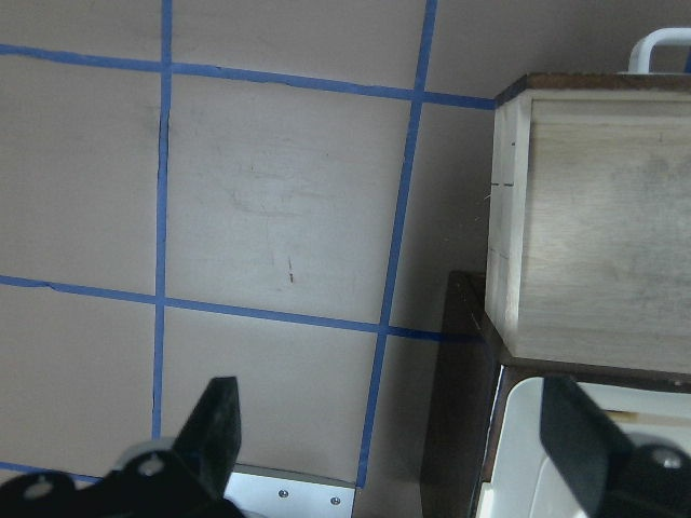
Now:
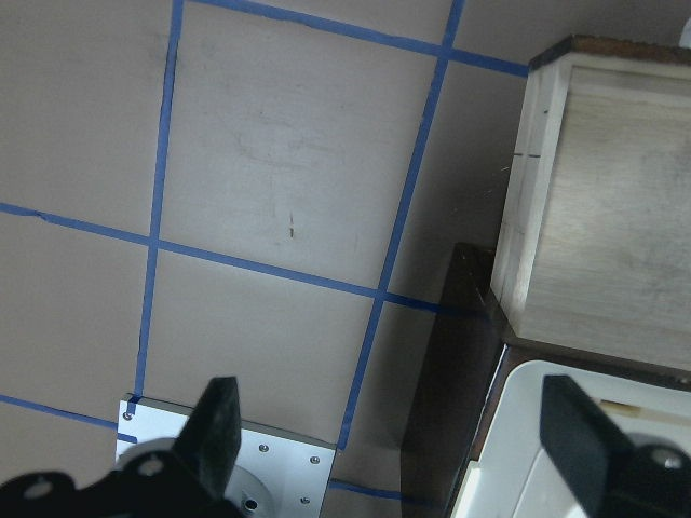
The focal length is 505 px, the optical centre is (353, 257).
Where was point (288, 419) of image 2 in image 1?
[306, 462]
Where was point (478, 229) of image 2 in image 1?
[470, 256]
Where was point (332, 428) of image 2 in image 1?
[349, 467]
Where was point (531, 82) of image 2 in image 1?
[498, 117]
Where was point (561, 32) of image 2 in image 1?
[524, 67]
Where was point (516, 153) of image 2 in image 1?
[493, 183]
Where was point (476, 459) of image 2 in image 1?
[488, 480]
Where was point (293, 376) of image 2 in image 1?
[306, 418]
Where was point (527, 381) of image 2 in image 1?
[527, 398]
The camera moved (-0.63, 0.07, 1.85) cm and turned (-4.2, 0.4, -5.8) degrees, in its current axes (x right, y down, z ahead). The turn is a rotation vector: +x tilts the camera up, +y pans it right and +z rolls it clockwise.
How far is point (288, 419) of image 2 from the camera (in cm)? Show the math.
Same point in image 1: (306, 462)
Lens distortion: small
With the camera's turn undone = (306, 462) rotated by (4.2, -0.4, 5.8) degrees = (286, 414)
Parallax in y = 414 − 419 = -5 px, too small to triangulate
Estimated depth ≈ 57.3 cm
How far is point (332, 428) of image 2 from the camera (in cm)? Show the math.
Same point in image 1: (349, 467)
Lens distortion: small
With the camera's turn undone = (349, 467) rotated by (4.2, -0.4, 5.8) degrees = (327, 423)
Parallax in x = 327 − 332 = -5 px, too small to triangulate
Estimated depth ≈ 57.3 cm
